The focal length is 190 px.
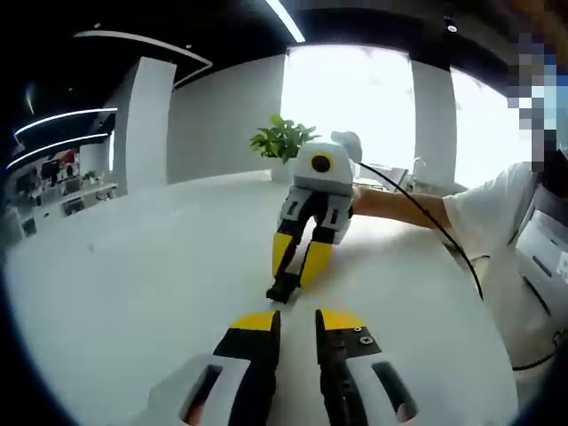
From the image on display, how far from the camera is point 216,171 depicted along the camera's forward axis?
2.903 m

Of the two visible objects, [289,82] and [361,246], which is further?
[289,82]

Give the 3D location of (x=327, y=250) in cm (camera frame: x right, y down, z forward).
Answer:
(3.7, 3.0, 19.3)

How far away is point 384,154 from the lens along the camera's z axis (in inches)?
80.36

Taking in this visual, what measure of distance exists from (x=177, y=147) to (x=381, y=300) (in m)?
4.036

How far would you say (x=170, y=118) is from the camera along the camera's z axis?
289.6 cm

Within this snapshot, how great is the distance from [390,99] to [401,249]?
2.436 meters

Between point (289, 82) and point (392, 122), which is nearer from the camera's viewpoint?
point (392, 122)

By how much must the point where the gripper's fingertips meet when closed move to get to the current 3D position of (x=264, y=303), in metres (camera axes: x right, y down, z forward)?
(-0.024, 0.027, 0.041)

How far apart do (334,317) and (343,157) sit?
177 millimetres

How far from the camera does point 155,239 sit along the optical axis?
0.267m

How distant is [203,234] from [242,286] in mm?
161

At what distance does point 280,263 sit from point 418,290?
0.169 m

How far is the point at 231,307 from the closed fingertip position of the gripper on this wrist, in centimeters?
6.9

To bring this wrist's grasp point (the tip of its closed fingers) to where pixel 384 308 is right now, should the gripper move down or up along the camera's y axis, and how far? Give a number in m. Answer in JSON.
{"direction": "down", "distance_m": 0.036}

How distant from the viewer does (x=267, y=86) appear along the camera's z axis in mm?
2220

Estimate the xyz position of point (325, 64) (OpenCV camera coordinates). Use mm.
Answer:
(447, -2184, 1892)

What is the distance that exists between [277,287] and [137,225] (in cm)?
36.7

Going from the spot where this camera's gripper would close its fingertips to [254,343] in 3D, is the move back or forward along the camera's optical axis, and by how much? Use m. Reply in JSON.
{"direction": "back", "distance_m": 0.053}

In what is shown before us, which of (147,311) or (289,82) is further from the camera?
(289,82)

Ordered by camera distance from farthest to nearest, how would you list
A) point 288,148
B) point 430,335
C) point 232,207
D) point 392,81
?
point 392,81 > point 288,148 > point 232,207 > point 430,335

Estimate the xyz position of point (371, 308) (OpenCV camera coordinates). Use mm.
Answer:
(77, 85, 160)

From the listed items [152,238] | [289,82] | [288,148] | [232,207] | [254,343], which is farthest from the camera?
[289,82]

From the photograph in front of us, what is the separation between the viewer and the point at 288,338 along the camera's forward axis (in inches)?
5.03

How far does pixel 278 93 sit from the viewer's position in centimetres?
222.2

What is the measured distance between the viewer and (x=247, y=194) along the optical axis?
0.633 meters

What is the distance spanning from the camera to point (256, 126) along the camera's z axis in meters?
2.472
